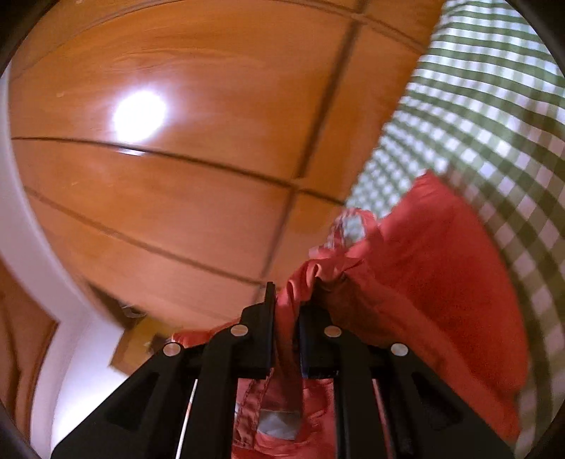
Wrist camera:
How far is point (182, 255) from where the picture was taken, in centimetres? 66.4
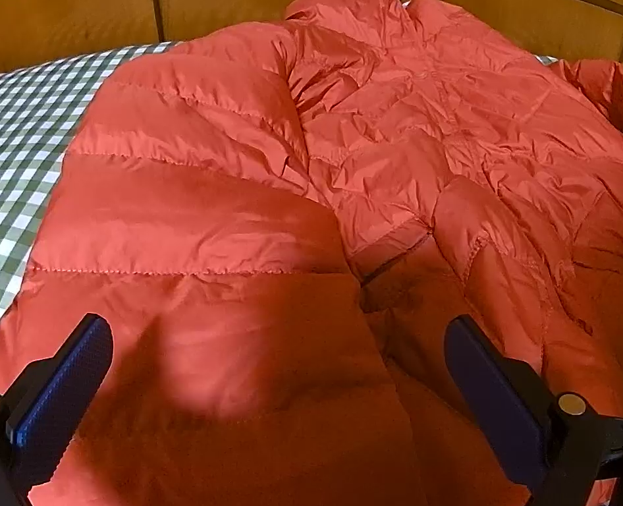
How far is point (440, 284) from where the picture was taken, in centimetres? 20.3
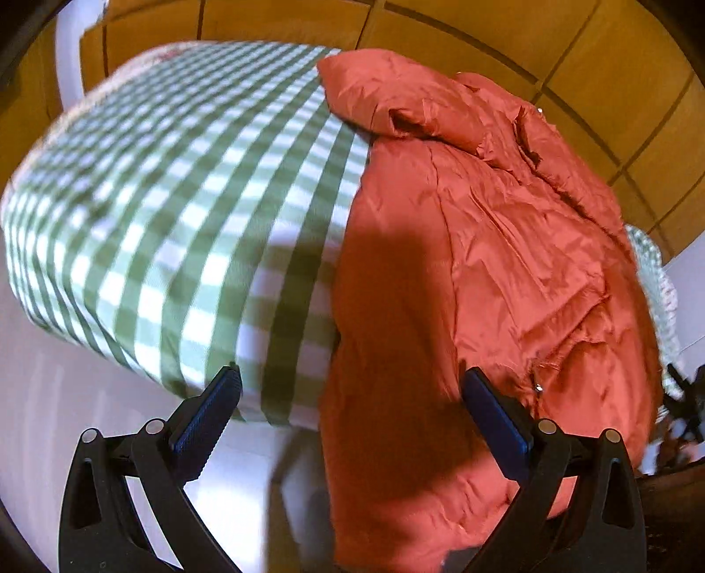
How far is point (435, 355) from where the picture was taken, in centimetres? 12.0
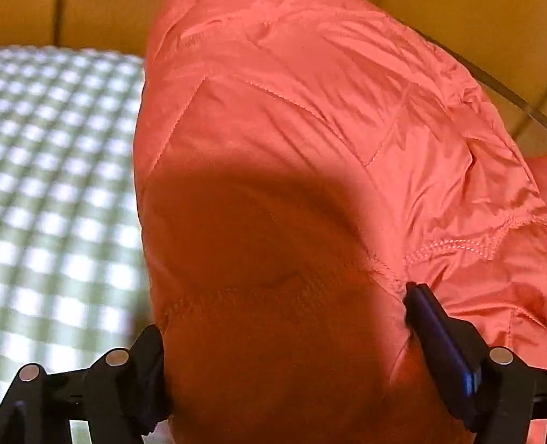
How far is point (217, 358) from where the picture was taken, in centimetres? 7.9
